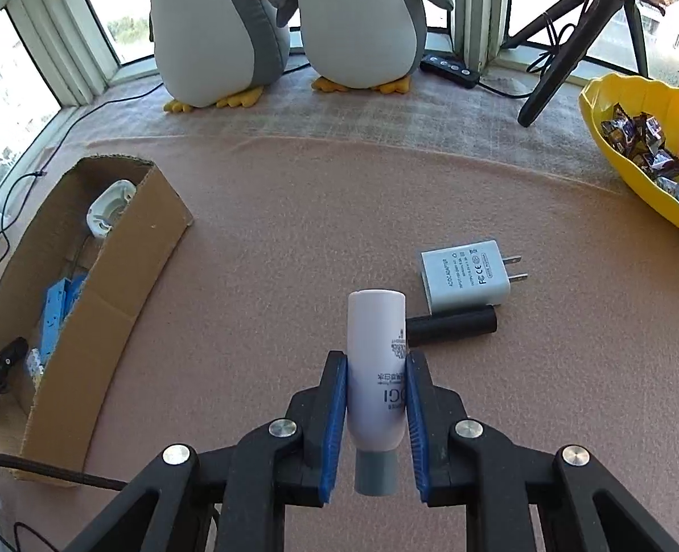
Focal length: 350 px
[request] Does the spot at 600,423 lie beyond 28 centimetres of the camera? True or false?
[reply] False.
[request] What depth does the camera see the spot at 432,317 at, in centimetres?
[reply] 18.9 centimetres.
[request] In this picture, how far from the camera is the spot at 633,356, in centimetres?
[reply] 15.9 centimetres.
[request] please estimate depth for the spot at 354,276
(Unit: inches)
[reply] 8.9 inches.
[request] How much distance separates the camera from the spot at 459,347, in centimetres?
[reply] 19.0 centimetres.
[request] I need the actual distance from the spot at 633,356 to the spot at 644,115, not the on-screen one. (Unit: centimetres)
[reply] 21.0 centimetres.
